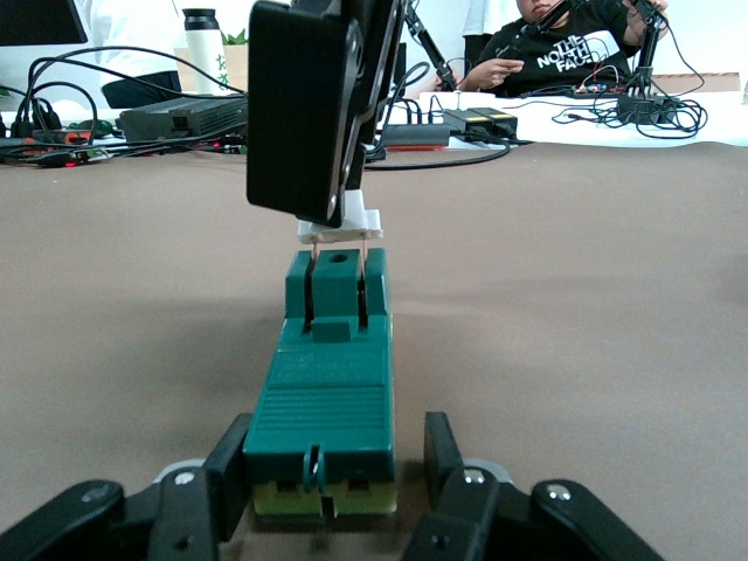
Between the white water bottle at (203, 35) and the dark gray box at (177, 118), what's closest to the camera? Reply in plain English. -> The dark gray box is closer to the camera.
